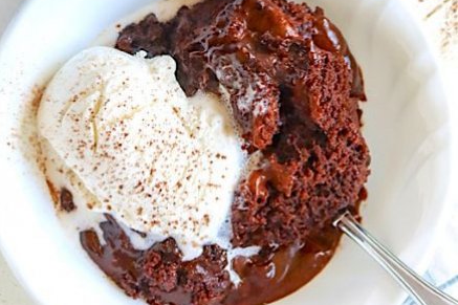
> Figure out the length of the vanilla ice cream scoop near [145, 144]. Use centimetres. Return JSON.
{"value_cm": 8}
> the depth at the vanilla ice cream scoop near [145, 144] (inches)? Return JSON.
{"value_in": 19}
